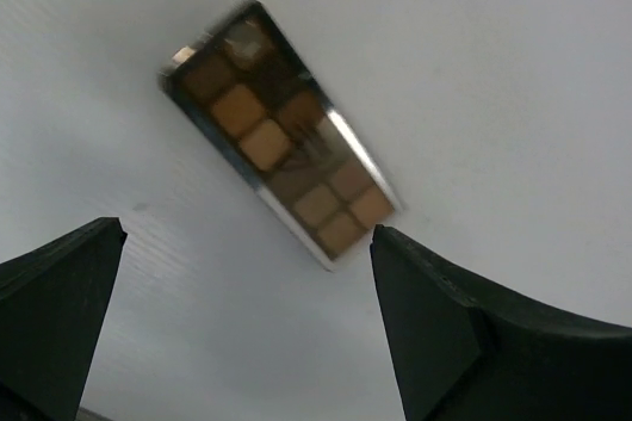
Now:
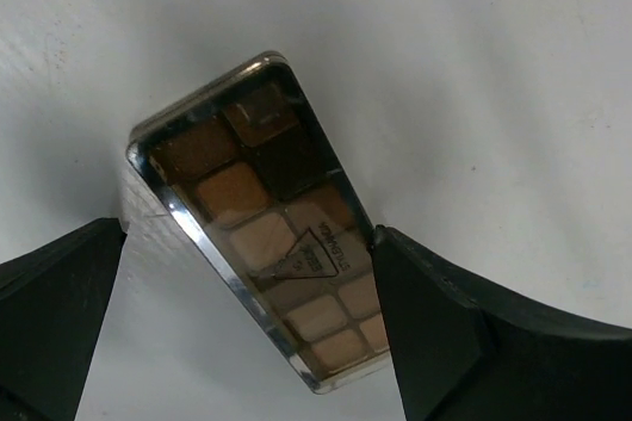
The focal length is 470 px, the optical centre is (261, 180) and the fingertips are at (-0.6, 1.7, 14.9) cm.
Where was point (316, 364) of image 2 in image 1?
[325, 246]
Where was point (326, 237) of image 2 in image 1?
[310, 131]
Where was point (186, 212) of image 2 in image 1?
[210, 128]
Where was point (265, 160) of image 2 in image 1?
[255, 78]
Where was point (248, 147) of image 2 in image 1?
[242, 70]
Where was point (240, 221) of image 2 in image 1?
[246, 132]
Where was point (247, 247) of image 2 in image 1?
[254, 152]
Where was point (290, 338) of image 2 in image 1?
[301, 226]
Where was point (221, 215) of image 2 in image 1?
[232, 128]
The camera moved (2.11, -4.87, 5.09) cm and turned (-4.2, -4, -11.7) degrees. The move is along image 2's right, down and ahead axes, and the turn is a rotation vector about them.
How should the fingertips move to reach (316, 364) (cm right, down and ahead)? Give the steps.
Same point in image 1: (325, 246)
Lens distortion: small
With the camera's turn undone = (325, 246) rotated by (4.2, 4, 11.7) degrees = (347, 227)
Parallax in y = 227 − 364 = -137 px
Pixels from centre = 227 − 180 = 47 px
Depth = (focal length × move down − pixels from centre × move ahead) / parallax = (470 × (-4.87) − 47 × 5.09) / (-137) = (-2288.9 − 239.23) / (-137) = -2528.13 / (-137) = 18.5 cm
Right of the camera = (x − centre x) × depth / focal length = (316 − 261) × 18.5 / 470 = 2.2 cm
Down from the camera = (y − centre y) × depth / focal length = (364 − 180) × 18.5 / 470 = 7.2 cm
From the fingertips = (right, down, depth) − fingertips = (2.2, 7.2, 18.5) − (-0.6, 1.7, 14.9) = (2.8, 5.5, 3.6) cm
Would closing now pinch that exact spot? no
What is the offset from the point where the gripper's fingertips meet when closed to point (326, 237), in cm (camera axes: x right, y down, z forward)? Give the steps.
Same point in image 1: (310, 131)
Lens distortion: small
With the camera's turn undone = (310, 131) rotated by (4.2, 4, 11.7) degrees = (357, 110)
Parallax in y = 110 − 237 = -127 px
Pixels from centre = 110 − 180 = -70 px
Depth = (focal length × move down − pixels from centre × move ahead) / parallax = (470 × (-4.87) − (-70) × 5.09) / (-127) = (-2288.9 − (-356.3)) / (-127) = -1932.6 / (-127) = 15.2 cm
Right of the camera = (x − centre x) × depth / focal length = (326 − 261) × 15.2 / 470 = 2.1 cm
Down from the camera = (y − centre y) × depth / focal length = (237 − 180) × 15.2 / 470 = 1.8 cm
From the fingertips = (right, down, depth) − fingertips = (2.1, 1.8, 15.2) − (-0.6, 1.7, 14.9) = (2.7, 0.1, 0.3) cm
Would closing now pinch that exact spot? maybe
